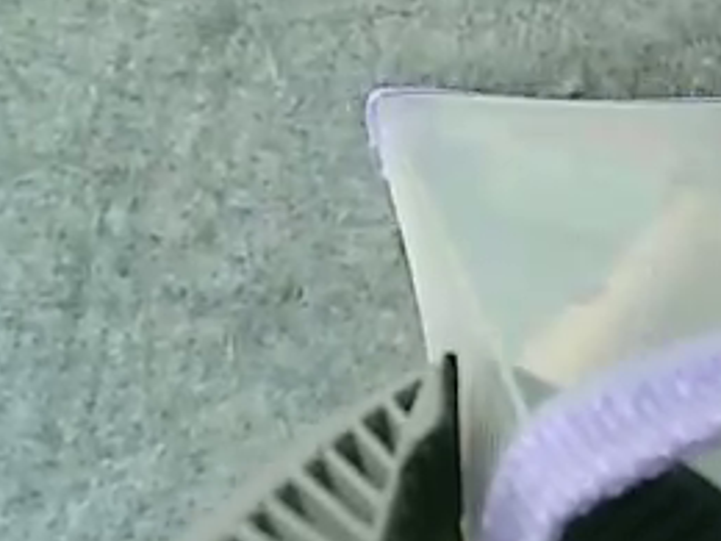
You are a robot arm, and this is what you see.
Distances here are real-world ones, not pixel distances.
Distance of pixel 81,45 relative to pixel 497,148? 3.3 inches.
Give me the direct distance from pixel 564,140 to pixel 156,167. 3.2 inches.
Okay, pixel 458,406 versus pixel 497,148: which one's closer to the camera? Pixel 458,406.
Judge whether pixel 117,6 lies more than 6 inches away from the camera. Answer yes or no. Yes.
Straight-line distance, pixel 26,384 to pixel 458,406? 5.3 inches.
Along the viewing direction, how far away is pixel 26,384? 10.0 inches.
